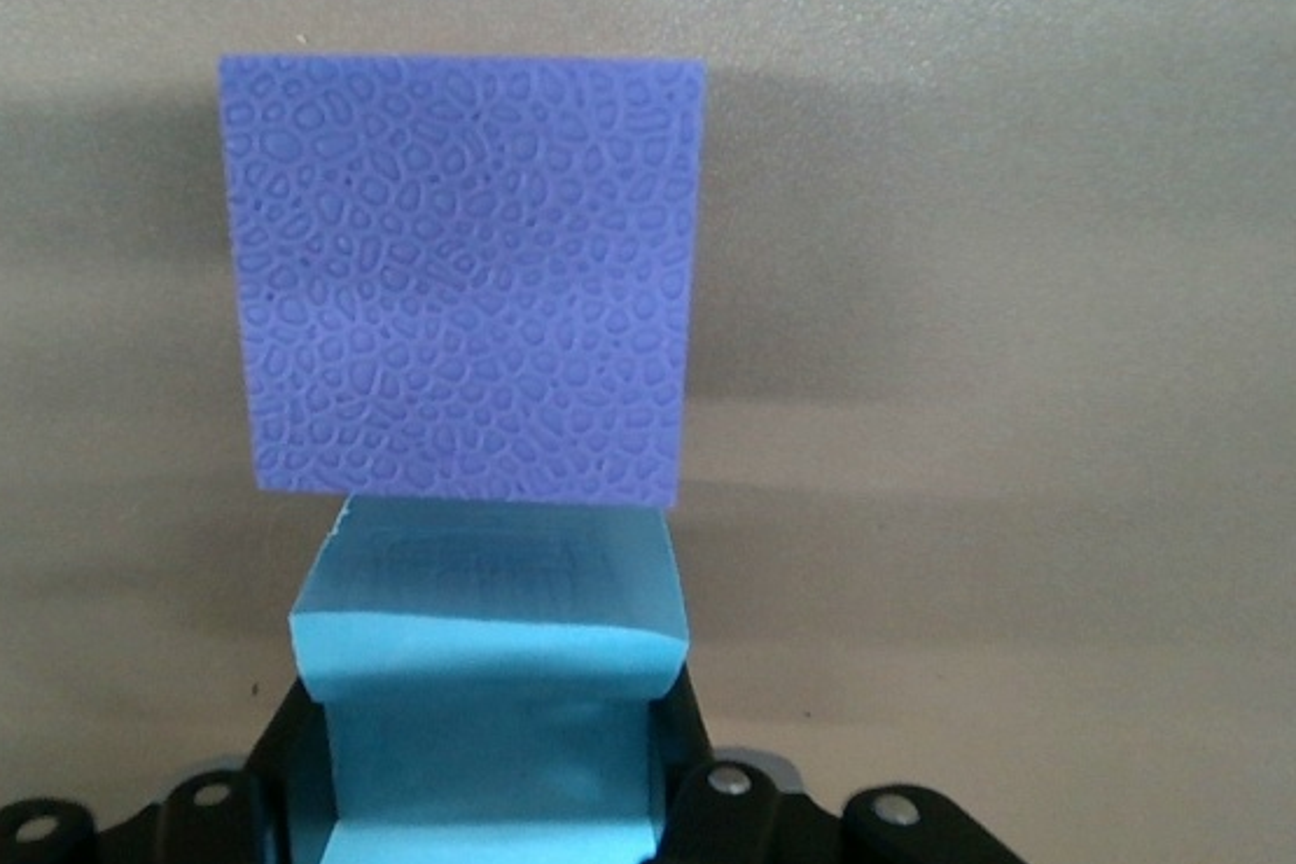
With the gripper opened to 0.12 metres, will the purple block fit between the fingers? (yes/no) Yes.
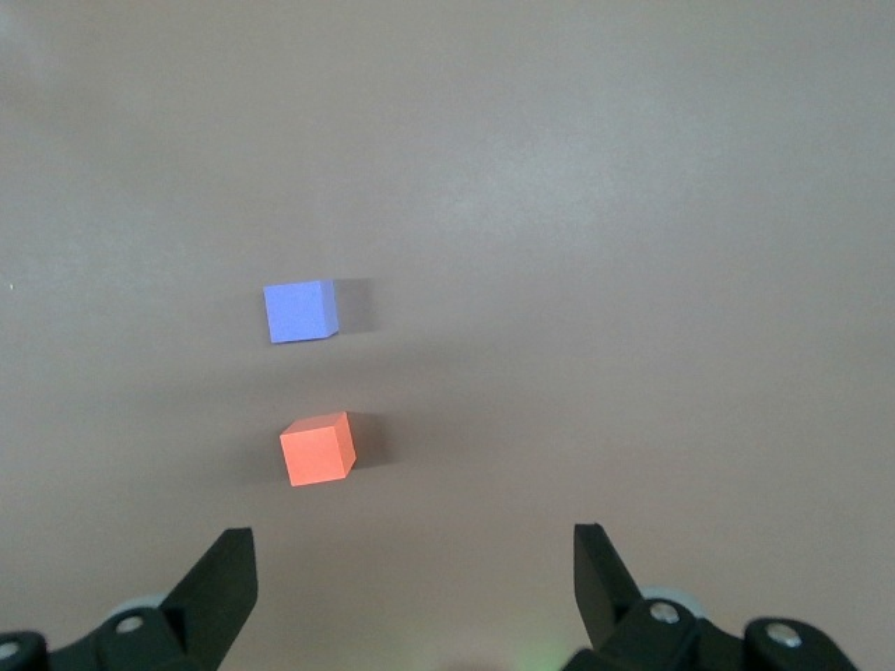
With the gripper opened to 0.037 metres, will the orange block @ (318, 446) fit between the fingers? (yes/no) No.
